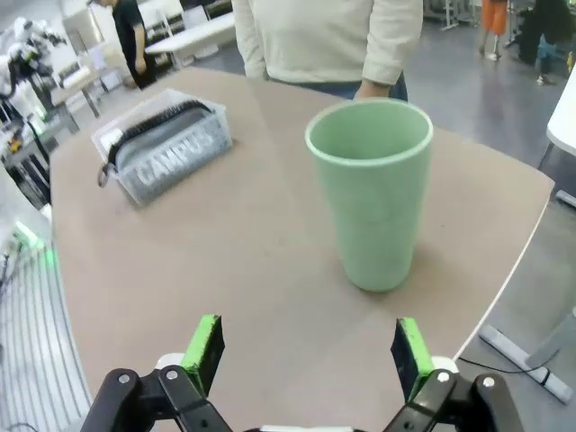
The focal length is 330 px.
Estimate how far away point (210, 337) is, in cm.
12.0
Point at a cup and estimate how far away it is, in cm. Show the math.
Location: (369, 144)
Endpoints: (329, 207), (426, 178)
Size in pixels = √((426 − 329)² + (207 − 178)²) = 101 px
Physical size ≈ 7.6 cm
Distance = focal length × physical size ÷ size in pixels = 330 × 7.6 ÷ 101 = 24.8 cm
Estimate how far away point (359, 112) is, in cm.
25.1
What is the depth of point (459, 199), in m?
0.332
